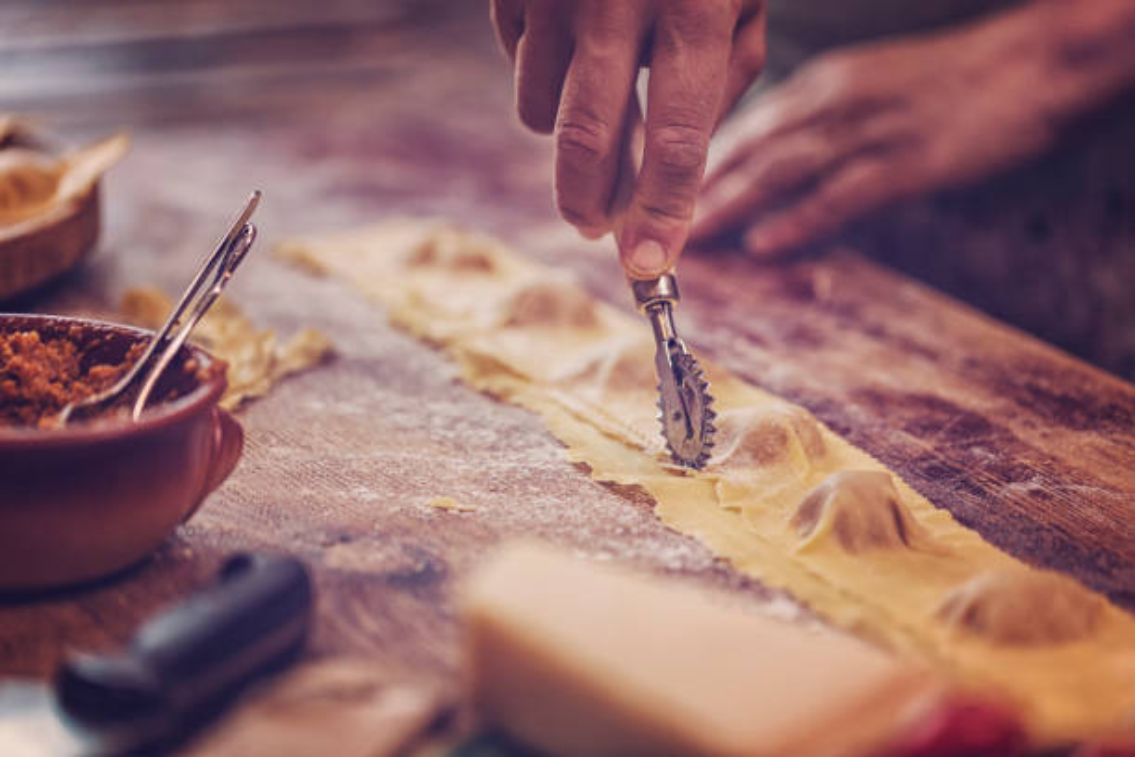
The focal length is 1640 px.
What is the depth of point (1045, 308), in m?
0.837
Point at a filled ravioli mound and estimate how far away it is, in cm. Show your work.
Location: (1020, 607)
Edges: (939, 605), (1102, 611)
Span in the image = √((1102 - 939)² + (611 - 605)²) = 163 px
Actual span ≈ 4.8 cm
Depth = focal length × actual span / span in the image = 1640 × 4.8 / 163 = 48.3 cm
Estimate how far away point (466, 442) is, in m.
0.595
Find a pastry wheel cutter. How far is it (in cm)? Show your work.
Location: (677, 377)
Edges: (653, 279), (698, 468)
Span in the image = √((698 - 653)² + (468 - 279)²) = 194 px
Actual span ≈ 6.8 cm
Depth = focal length × actual span / span in the image = 1640 × 6.8 / 194 = 57.5 cm
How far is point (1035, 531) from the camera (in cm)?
54.5
